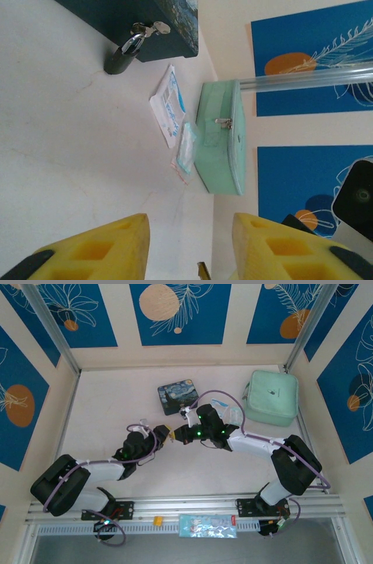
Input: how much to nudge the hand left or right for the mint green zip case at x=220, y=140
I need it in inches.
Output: 2.6 inches right
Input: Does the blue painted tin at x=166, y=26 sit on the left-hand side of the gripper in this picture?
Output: Yes
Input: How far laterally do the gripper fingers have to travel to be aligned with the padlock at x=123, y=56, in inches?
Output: 2.5 inches left
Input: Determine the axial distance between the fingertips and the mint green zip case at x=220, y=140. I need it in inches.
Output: ~14.2 inches
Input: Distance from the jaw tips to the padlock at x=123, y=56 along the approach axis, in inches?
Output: ~6.3 inches
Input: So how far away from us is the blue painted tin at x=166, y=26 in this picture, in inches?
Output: ~8.2 inches
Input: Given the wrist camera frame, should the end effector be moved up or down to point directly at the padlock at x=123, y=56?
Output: Up
